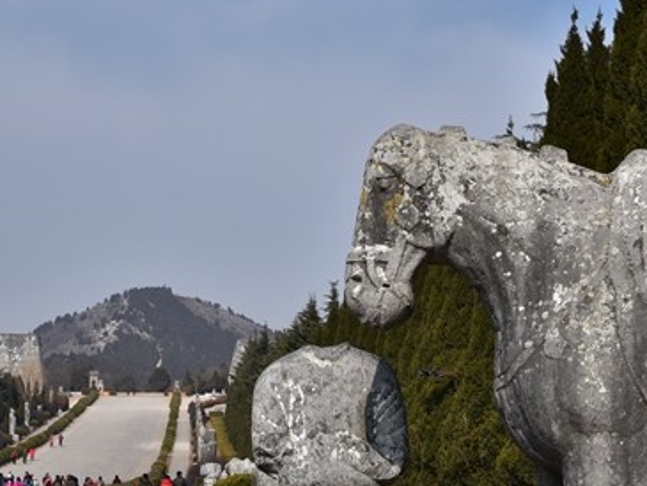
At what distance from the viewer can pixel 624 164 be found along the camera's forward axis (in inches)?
175

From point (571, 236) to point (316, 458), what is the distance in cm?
171

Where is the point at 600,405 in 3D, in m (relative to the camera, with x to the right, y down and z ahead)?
(0.90, 0.53, 4.10)

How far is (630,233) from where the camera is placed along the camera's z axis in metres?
4.27

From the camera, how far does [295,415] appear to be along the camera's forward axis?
546cm

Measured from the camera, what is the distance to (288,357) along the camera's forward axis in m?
5.62

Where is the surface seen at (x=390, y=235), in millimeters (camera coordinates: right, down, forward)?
(237, -27, 4486)

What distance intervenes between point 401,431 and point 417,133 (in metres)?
1.57

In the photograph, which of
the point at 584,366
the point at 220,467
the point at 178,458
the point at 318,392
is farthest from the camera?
the point at 178,458

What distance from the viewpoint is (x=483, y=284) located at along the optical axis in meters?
4.47

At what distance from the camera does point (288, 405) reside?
550 cm

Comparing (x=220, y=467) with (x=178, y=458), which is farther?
(x=178, y=458)

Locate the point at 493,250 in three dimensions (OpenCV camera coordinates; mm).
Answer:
(585, 28, 4383)

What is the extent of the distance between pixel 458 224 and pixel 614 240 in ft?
1.75

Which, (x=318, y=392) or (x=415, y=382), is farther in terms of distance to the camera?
(x=415, y=382)

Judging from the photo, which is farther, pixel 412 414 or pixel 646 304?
pixel 412 414

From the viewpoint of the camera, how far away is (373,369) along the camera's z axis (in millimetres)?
5525

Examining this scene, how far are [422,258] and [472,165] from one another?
0.37 meters

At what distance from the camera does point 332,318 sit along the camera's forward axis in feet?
117

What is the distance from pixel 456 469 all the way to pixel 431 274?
7390 millimetres

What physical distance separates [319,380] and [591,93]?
700 inches

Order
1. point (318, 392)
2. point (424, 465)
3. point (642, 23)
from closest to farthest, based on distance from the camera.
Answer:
point (318, 392)
point (642, 23)
point (424, 465)

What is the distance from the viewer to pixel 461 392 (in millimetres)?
20157
